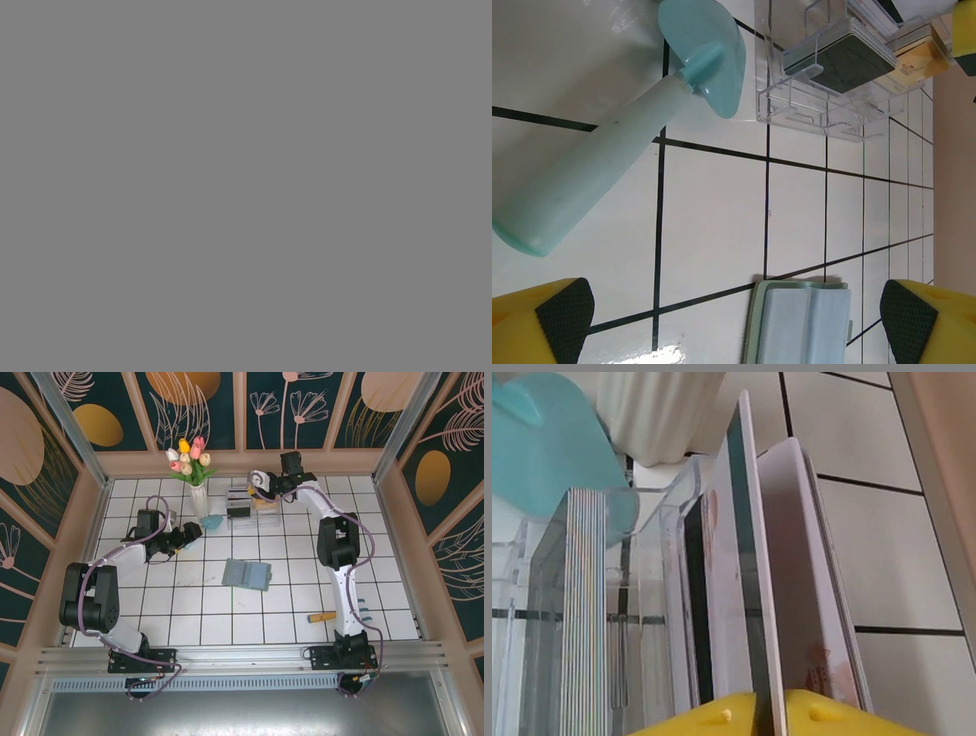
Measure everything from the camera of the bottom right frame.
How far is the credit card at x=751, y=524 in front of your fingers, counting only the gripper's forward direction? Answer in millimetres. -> 24 millimetres
